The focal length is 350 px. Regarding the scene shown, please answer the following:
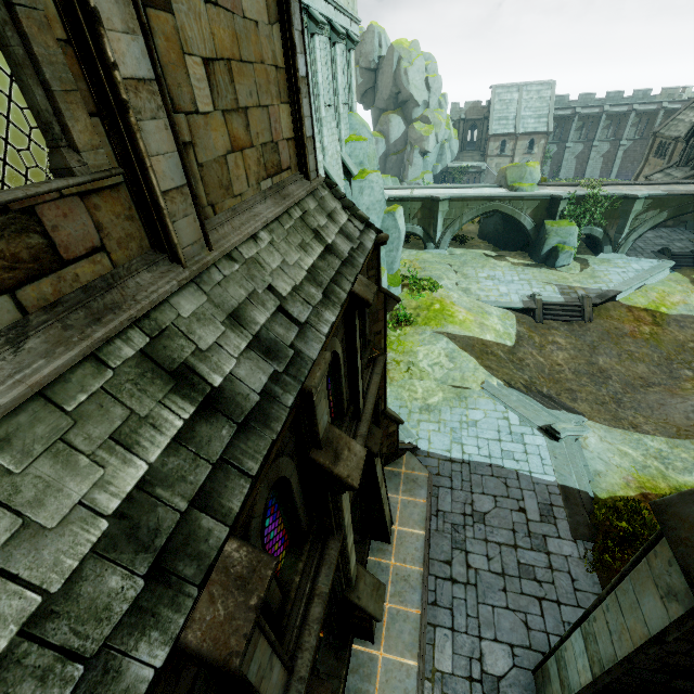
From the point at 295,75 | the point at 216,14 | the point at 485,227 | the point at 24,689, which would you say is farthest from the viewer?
the point at 485,227

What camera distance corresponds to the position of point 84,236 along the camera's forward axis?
278 centimetres

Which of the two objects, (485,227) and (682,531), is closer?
(682,531)

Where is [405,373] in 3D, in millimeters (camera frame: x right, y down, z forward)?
(3075, 1408, 18391)

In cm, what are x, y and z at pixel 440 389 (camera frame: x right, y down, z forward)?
(470, 214, 1738)

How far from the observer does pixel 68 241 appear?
8.73 ft

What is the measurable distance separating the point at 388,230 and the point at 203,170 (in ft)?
62.7

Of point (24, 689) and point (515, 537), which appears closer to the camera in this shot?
point (24, 689)

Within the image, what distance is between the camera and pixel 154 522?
244 cm

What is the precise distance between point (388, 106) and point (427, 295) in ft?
153

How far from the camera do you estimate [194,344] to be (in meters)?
3.35

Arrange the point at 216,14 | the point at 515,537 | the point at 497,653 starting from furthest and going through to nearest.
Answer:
the point at 515,537 > the point at 497,653 > the point at 216,14

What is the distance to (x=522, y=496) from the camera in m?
12.6

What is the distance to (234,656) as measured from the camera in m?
2.33

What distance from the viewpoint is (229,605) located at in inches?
97.7

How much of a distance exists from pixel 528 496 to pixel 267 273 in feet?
41.8

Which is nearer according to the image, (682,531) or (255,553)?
(255,553)

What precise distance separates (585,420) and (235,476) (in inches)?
709

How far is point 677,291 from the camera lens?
25812 millimetres

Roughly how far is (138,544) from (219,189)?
3948 mm

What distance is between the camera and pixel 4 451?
6.72 feet

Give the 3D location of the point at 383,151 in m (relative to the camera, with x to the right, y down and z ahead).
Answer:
(5.92, -31.89, 56.53)

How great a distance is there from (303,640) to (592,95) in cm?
7544
